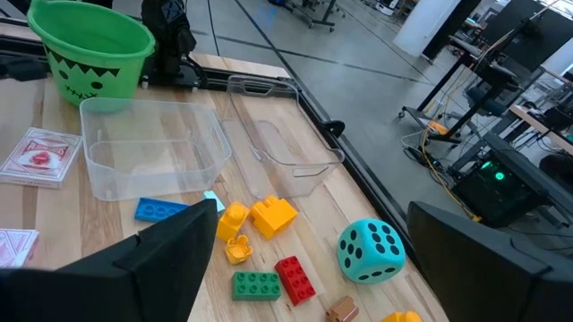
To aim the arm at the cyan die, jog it 120 mm right and 233 mm down.
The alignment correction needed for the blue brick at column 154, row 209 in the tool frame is 201 mm left and 155 mm down.
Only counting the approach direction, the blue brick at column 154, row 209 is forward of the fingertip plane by 271 mm.
